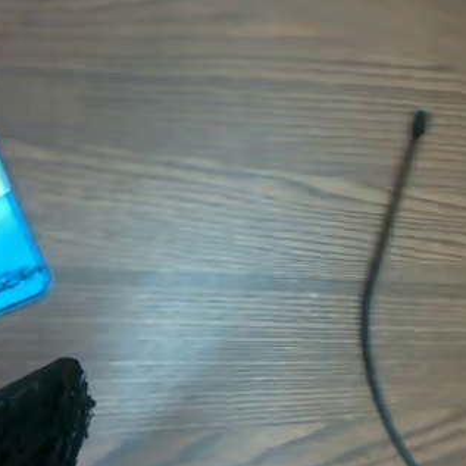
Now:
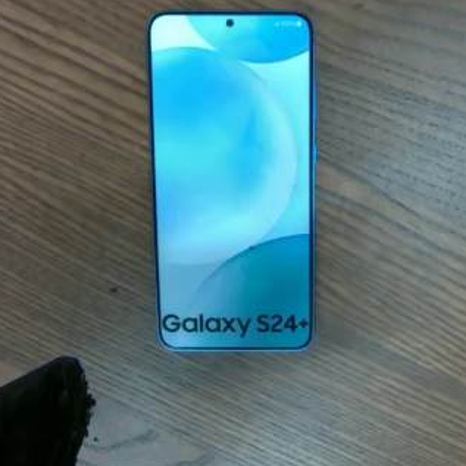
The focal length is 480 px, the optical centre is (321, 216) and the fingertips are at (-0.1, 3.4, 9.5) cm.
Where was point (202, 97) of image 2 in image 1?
out of view
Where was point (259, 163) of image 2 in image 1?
out of view
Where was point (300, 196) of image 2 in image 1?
out of view
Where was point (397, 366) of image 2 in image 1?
[148, 281]
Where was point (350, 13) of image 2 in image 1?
out of view
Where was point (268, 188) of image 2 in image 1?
out of view
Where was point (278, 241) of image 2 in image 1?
out of view
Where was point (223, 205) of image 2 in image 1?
out of view
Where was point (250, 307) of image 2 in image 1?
out of view
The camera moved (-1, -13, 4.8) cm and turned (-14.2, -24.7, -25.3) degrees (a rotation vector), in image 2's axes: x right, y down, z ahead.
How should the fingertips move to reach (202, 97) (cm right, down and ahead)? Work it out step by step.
In image 1: out of view, so can't triangulate
Estimated depth ~ 21.8 cm
Right of the camera = (x - centre x) * depth / focal length = (202 - 321) * 21.8 / 480 = -5.4 cm
Down from the camera = (y - centre y) * depth / focal length = (97 - 216) * 21.8 / 480 = -5.4 cm
Offset = (right, down, depth) - fingertips = (-5.4, -5.4, 21.8) - (-0.1, 3.4, 9.5) = (-5.3, -8.8, 12.3) cm
Between the fingers? no
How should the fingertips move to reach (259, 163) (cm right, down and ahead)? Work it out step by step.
In image 1: out of view, so can't triangulate
Estimated depth ~ 22.2 cm
Right of the camera = (x - centre x) * depth / focal length = (259 - 321) * 22.2 / 480 = -2.9 cm
Down from the camera = (y - centre y) * depth / focal length = (163 - 216) * 22.2 / 480 = -2.5 cm
Offset = (right, down, depth) - fingertips = (-2.9, -2.5, 22.2) - (-0.1, 3.4, 9.5) = (-2.8, -5.9, 12.7) cm
Between the fingers? no
